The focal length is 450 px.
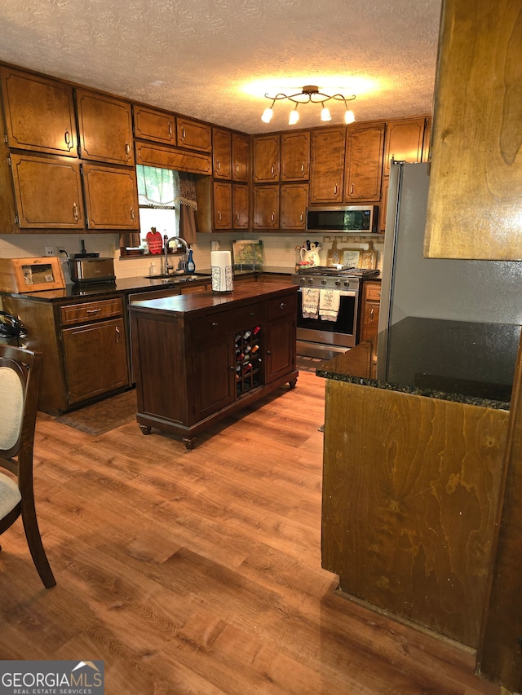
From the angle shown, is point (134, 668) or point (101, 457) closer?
point (134, 668)

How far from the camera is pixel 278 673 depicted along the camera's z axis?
1430 mm

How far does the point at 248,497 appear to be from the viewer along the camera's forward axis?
7.82 ft

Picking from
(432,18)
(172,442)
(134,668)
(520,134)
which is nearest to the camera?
(520,134)

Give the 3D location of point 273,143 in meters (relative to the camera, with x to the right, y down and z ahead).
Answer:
(0.15, -2.35, 5.24)

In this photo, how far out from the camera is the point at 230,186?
208 inches

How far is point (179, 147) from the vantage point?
14.7 feet

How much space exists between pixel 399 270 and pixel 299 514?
1.43 metres

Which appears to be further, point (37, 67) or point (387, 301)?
point (37, 67)

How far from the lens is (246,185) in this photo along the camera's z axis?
18.1ft

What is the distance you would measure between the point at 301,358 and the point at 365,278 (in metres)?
1.12

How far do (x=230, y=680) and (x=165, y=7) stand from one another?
288 cm

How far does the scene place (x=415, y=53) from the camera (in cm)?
282

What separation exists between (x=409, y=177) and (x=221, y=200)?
312 centimetres

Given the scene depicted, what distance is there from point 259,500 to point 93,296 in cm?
204

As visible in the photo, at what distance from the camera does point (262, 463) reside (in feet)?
8.98

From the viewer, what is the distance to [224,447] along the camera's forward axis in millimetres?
2939

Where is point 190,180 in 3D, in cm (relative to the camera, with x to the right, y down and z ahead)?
(-78, -185, 502)

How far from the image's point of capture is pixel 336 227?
194 inches

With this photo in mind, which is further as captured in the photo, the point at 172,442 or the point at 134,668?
the point at 172,442

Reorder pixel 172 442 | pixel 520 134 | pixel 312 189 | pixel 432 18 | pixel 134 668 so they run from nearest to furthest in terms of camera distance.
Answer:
pixel 520 134 → pixel 134 668 → pixel 432 18 → pixel 172 442 → pixel 312 189

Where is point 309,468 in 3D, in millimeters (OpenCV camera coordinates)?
(287, 715, 2688)

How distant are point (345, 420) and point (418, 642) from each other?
31.3 inches
